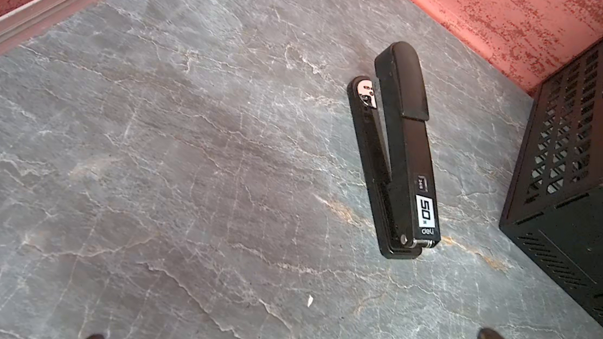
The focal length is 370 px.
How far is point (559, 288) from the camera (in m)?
0.313
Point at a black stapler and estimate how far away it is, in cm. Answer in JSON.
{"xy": [398, 176], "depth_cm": 25.7}
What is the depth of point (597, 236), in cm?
27.1
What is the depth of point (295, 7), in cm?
35.4
